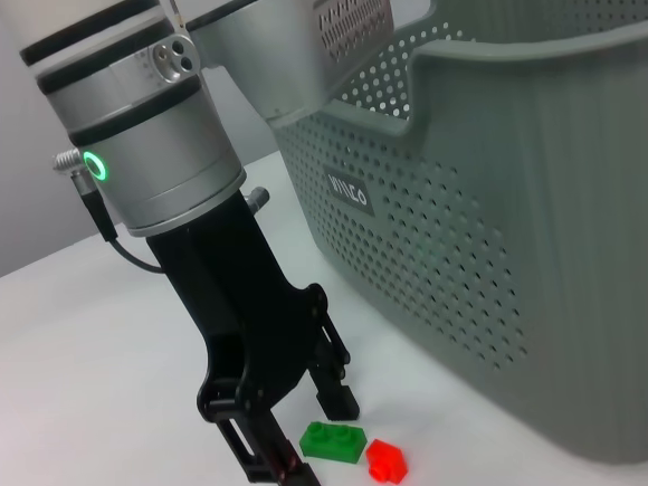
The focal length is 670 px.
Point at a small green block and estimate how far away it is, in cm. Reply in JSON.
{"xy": [332, 442], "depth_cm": 34.9}
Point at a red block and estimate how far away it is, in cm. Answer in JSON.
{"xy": [387, 463], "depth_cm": 32.3}
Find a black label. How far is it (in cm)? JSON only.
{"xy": [348, 188], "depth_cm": 37.5}
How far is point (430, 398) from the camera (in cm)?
36.7
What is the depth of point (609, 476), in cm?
29.6
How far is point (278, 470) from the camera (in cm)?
29.8
